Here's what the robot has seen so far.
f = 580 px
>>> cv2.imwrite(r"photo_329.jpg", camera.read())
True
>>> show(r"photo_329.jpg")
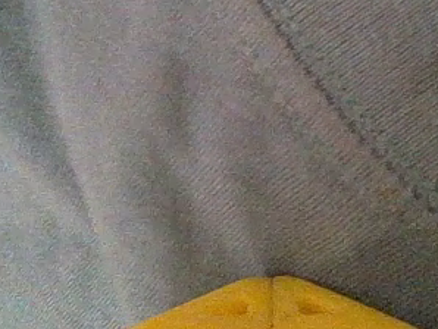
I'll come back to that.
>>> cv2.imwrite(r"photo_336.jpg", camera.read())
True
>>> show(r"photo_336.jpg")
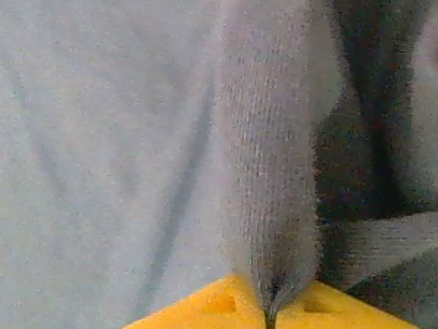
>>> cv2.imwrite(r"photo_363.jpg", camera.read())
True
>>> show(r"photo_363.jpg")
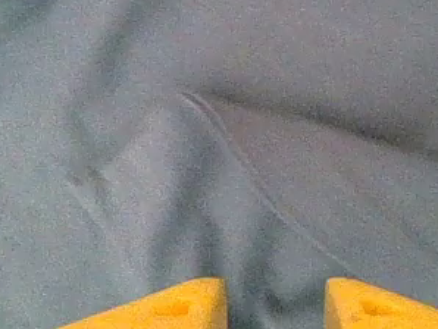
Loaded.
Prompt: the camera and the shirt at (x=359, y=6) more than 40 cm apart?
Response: No

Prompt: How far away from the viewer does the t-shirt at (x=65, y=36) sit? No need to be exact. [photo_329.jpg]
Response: 10 cm

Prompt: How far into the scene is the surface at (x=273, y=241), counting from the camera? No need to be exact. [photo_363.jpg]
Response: 21 cm

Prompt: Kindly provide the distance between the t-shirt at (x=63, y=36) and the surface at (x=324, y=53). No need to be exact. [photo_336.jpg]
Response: 16 cm

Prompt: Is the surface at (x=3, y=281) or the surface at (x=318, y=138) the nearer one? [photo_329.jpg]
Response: The surface at (x=318, y=138)

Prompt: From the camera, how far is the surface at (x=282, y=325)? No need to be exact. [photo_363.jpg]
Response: 21 cm

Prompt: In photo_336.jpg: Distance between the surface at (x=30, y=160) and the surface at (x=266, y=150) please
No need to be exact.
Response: 22 cm

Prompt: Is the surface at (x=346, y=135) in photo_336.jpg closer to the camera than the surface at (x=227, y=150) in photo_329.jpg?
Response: No

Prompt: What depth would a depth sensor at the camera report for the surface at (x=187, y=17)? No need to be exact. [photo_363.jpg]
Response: 22 cm

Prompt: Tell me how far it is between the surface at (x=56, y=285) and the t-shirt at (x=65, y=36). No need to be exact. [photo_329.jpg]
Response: 5 cm

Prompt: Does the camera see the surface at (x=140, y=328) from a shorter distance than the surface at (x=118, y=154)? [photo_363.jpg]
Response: Yes

